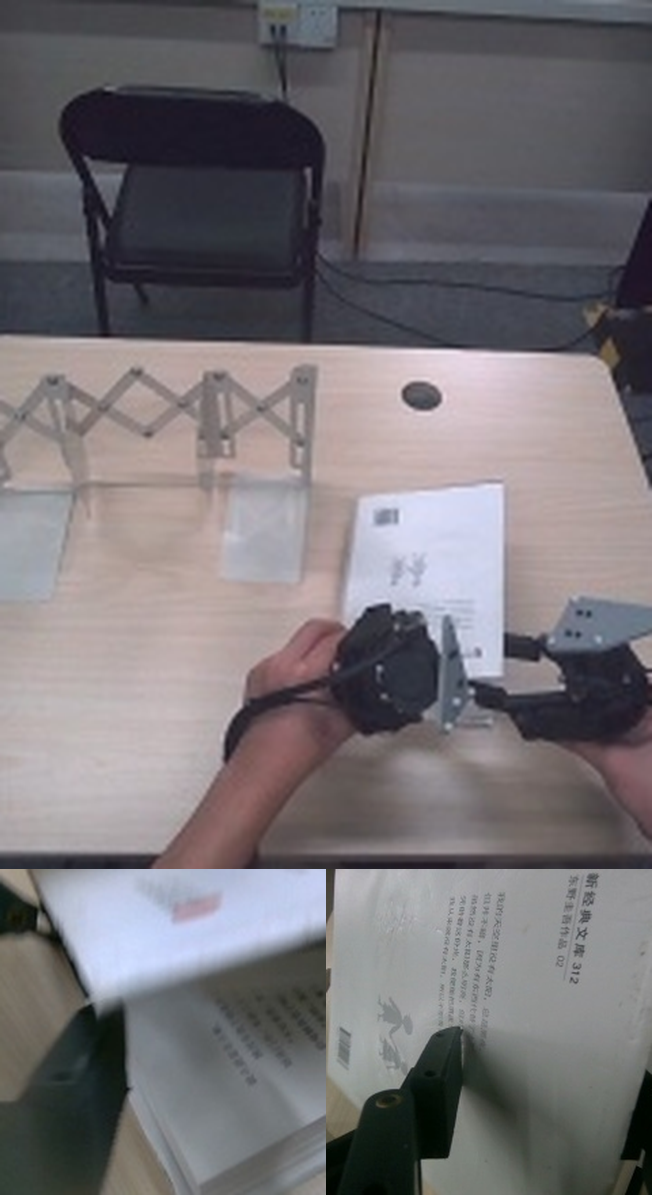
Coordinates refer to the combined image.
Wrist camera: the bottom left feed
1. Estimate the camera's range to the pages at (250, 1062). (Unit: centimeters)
That's 15.2 centimeters.
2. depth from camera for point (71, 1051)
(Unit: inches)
Roughly 3.1 inches from the viewpoint.
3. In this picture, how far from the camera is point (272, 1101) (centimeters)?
It's roughly 14.3 centimeters from the lens.
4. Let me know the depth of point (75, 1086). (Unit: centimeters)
The camera is 7.1 centimeters from point (75, 1086).
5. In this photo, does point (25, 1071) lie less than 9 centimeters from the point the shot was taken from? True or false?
false
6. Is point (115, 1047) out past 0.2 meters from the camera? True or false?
false
